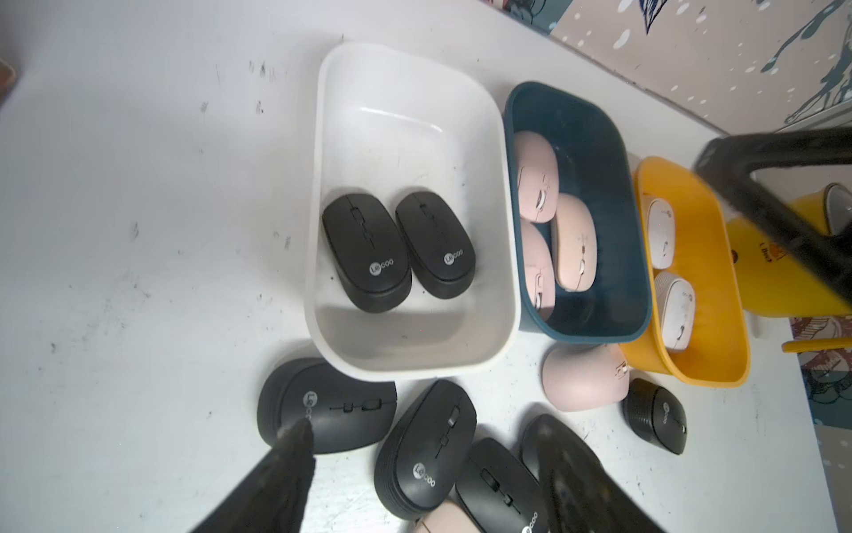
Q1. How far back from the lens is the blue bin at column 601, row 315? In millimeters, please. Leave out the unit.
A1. 331

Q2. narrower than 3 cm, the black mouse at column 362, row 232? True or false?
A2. False.

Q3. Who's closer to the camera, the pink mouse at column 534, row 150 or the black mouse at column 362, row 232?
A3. black mouse

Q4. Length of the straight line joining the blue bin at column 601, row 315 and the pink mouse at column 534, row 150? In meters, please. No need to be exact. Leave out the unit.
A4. 0.19

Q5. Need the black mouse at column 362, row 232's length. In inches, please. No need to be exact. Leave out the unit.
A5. 4

